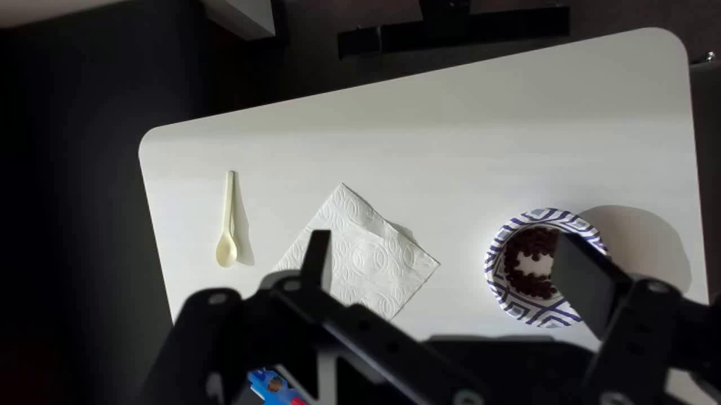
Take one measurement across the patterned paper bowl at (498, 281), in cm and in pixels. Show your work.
Physical size ≈ 14.8 cm
Edge pixels: (521, 321), (562, 210)
Apparent size = √((562 - 521)² + (321 - 210)²) = 118 px
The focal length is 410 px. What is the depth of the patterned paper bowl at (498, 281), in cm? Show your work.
Depth = focal length × physical size / apparent size = 410 × 14.8 / 118 = 51.4 cm
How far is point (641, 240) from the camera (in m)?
0.51
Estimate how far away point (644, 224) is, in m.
0.51
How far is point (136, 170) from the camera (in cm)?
95.1
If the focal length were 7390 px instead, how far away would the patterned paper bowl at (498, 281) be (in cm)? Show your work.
Depth = focal length × physical size / apparent size = 7390 × 14.8 / 118 = 926.9 cm
